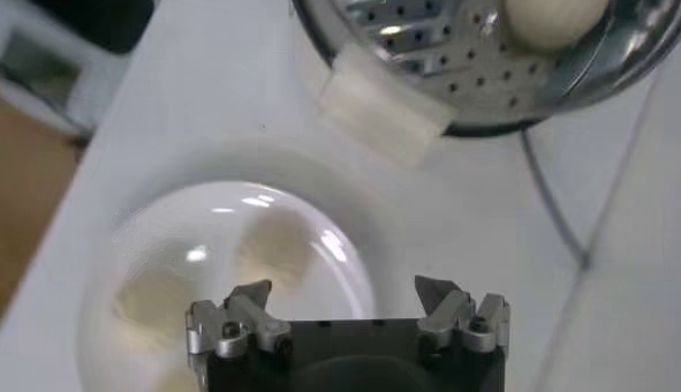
Does point (534,2) or point (91,251) sit farther from the camera?

point (91,251)

Need the farther of point (505,138) and point (78,111) from the camera.

point (78,111)

What is the depth value of point (145,132)?

41.7 centimeters

How far does the camera sit from point (663,132)?

50.9 centimeters

In this photo, does point (190,183) lie less than 100 centimeters from the point the shot was taken from? True or false?

true

For the log: distance between point (505,138) and point (145,132)?

42.6 centimeters

